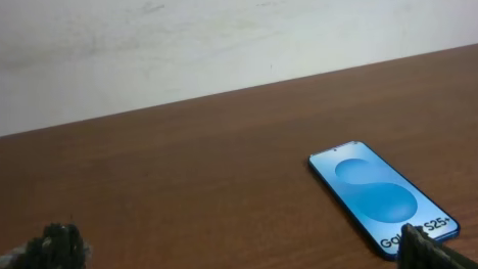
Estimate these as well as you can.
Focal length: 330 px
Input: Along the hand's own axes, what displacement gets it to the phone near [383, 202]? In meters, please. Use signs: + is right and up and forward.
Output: 0.133, -0.134, 0.186
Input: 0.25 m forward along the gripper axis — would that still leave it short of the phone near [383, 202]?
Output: No
